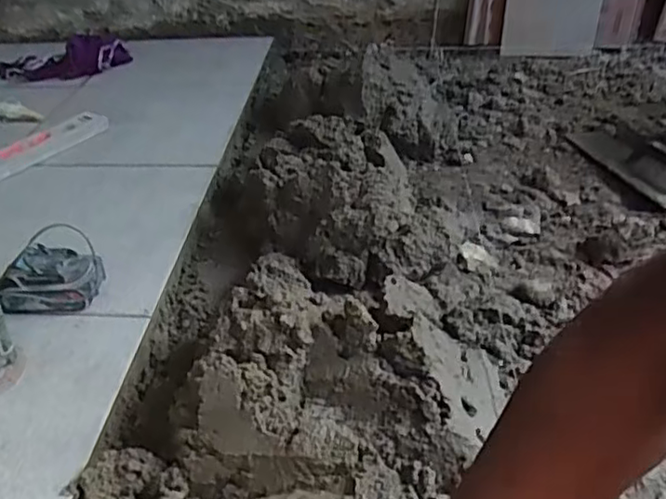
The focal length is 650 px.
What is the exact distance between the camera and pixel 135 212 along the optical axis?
991mm

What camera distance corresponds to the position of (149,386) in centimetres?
72.4

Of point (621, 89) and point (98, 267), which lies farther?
point (621, 89)

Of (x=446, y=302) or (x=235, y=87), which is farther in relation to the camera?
(x=235, y=87)

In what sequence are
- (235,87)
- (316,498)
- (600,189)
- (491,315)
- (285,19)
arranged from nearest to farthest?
1. (316,498)
2. (491,315)
3. (600,189)
4. (235,87)
5. (285,19)

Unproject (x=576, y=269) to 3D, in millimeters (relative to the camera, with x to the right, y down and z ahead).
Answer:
(344, 29, 948)

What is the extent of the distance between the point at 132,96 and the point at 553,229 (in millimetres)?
854

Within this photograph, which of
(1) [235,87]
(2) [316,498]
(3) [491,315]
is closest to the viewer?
(2) [316,498]

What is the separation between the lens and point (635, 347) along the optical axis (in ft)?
1.14

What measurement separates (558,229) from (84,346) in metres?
0.71

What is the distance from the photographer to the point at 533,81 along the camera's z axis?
153.6 cm

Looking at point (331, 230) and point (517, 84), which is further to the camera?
point (517, 84)

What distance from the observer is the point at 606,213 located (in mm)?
1065

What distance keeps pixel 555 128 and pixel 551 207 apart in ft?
1.09

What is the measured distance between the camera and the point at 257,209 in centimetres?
95.6

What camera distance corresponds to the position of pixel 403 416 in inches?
23.73

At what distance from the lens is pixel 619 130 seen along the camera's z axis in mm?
1340

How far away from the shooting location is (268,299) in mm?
669

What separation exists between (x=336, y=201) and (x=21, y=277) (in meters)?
0.40

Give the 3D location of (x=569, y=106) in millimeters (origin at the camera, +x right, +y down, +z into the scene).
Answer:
(508, -308, 1441)

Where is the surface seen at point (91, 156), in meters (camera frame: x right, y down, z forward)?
(-0.426, -0.164, 1.126)

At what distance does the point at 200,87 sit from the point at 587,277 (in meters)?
0.88

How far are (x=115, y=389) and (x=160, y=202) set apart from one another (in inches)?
15.82
